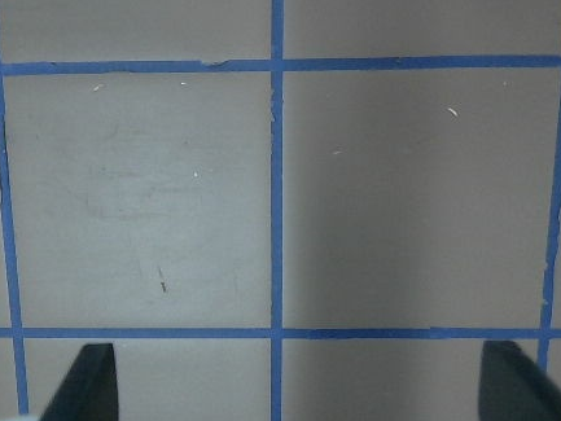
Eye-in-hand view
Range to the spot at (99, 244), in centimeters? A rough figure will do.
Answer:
It's 54 centimeters away.
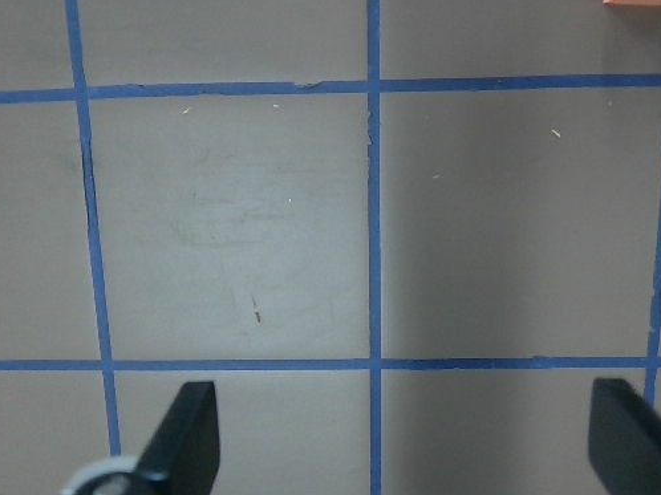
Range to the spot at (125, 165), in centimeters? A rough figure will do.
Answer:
It's 53 centimeters away.
